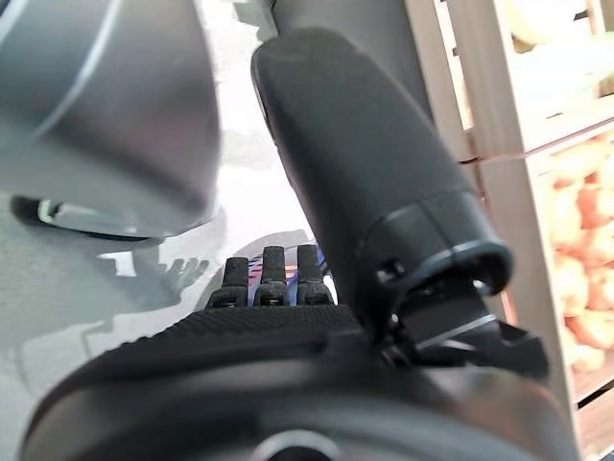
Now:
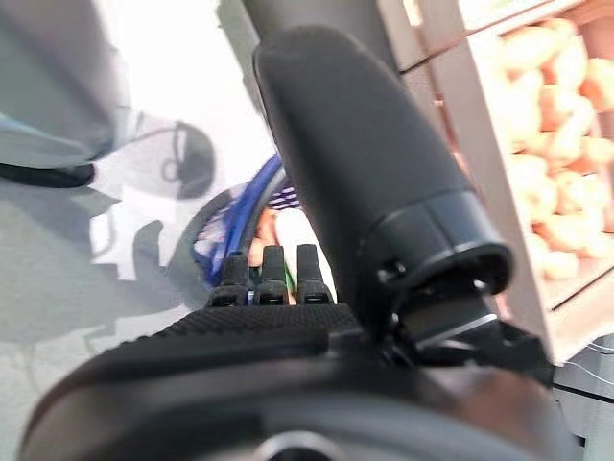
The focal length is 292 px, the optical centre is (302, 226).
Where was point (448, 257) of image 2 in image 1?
on the gripper
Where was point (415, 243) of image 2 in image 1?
on the gripper
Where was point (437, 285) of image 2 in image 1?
on the gripper
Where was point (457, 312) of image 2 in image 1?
on the gripper
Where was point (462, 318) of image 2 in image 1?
on the gripper
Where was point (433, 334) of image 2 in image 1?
on the gripper
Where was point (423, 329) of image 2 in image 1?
on the gripper
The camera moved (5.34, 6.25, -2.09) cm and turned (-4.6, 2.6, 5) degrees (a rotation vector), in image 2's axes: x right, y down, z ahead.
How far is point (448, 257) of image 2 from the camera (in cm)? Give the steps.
Match in image 1: it moves with the camera, so can't triangulate
Depth by eye ≈ 5.3 cm
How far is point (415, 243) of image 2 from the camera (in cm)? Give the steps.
Match in image 1: it moves with the camera, so can't triangulate
Depth by eye ≈ 5.5 cm
